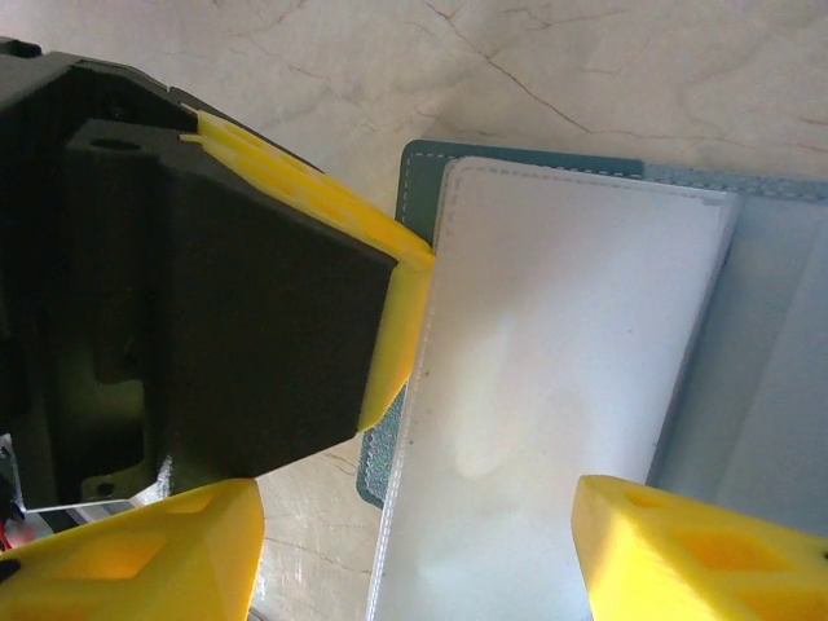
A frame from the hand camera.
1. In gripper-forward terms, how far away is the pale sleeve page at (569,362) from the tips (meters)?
0.030 m along the approach axis.
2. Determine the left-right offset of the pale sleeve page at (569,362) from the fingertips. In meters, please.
My estimate is 0.035 m to the right.
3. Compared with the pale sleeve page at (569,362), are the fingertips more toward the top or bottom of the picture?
The fingertips are closer to the bottom edge than the pale sleeve page at (569,362).
